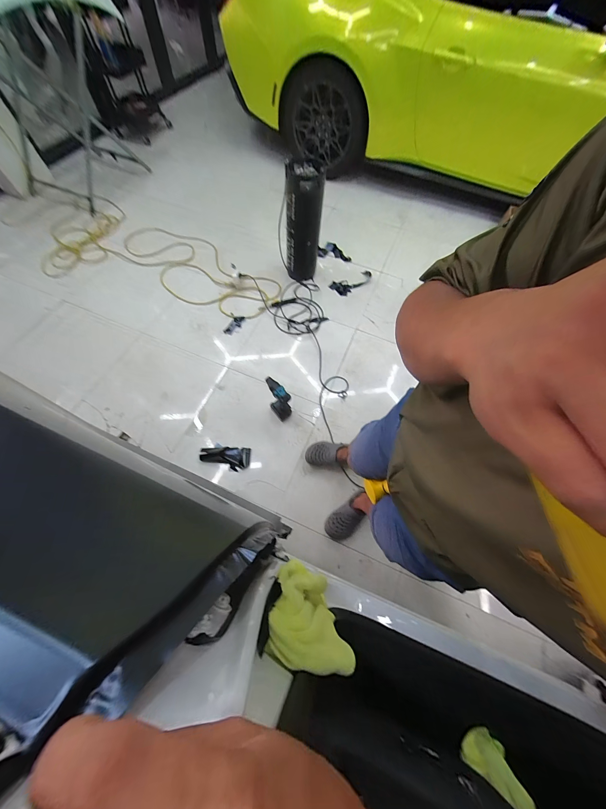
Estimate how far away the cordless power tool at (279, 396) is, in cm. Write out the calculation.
Edges: (275, 380), (283, 422)
Real size across the view ≈ 21.5 cm
Size in the image = √((283 - 275)² + (422 - 380)²) = 43 px
Focal length ≈ 260 px
Distance = focal length · real size / size in the image = 260 · 21.5 / 43 = 130.0 cm
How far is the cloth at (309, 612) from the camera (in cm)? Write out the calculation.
Edges: (295, 559), (295, 672)
Real size across the view ≈ 18.2 cm
Size in the image = 672 - 559 = 113 px
Distance = focal length · real size / size in the image = 260 · 18.2 / 113 = 41.9 cm
